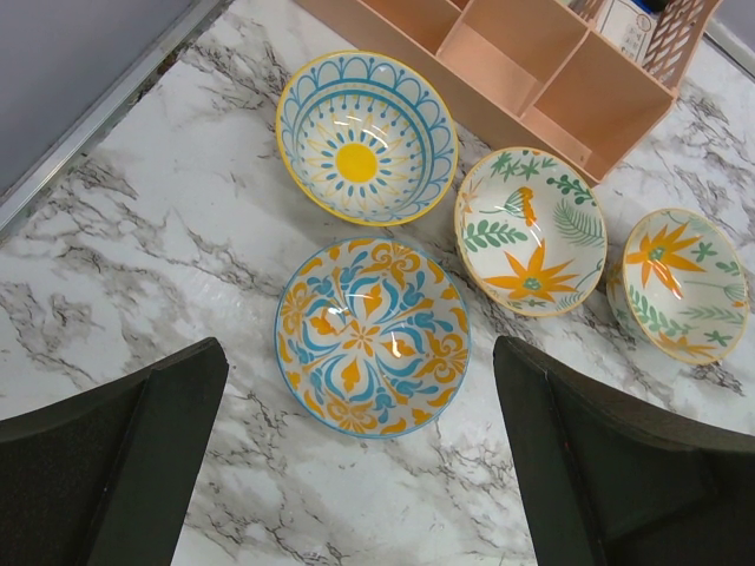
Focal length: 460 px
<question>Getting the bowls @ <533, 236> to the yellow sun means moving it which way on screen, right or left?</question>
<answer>left</answer>
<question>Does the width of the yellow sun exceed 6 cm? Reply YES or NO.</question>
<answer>NO</answer>
